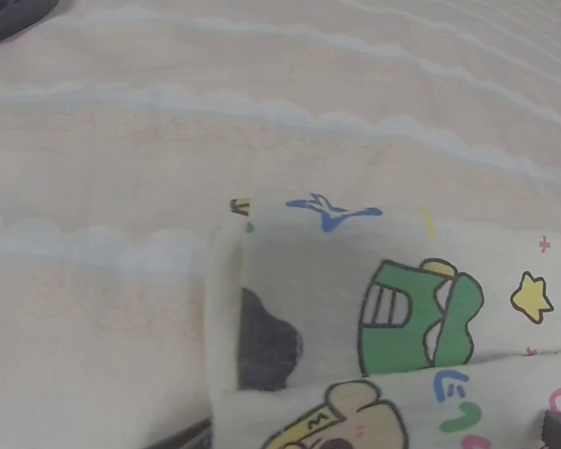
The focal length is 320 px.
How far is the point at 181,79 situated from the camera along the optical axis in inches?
6.23

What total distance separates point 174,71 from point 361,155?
0.10 meters

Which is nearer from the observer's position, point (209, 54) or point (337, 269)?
point (337, 269)

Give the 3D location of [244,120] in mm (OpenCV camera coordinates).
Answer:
(-17, -46, 145)

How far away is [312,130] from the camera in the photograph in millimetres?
145

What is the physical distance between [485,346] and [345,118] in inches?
4.70

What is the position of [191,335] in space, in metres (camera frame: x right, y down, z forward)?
(-0.029, 0.033, 0.097)

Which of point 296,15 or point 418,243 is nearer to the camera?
point 418,243

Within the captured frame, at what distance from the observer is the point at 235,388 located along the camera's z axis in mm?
83

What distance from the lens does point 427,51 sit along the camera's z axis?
7.95 inches

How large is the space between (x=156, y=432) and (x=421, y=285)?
0.09 meters

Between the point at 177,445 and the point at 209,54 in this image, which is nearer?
the point at 177,445

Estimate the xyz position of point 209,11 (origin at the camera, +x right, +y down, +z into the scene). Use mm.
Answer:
(-54, -138, 199)

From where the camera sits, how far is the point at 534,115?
181 millimetres

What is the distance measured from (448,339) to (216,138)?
119mm

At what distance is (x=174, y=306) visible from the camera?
0.10 m

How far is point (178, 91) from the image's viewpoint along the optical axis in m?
0.15

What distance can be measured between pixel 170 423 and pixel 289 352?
4.2 cm

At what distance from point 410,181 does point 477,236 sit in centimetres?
4.3

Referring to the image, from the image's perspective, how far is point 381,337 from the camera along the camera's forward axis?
8.4cm

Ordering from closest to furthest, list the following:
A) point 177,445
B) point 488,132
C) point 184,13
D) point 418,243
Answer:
point 177,445, point 418,243, point 488,132, point 184,13

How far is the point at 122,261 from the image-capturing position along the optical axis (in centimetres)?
10.9

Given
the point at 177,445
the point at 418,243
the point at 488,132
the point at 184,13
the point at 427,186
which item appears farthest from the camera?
the point at 184,13
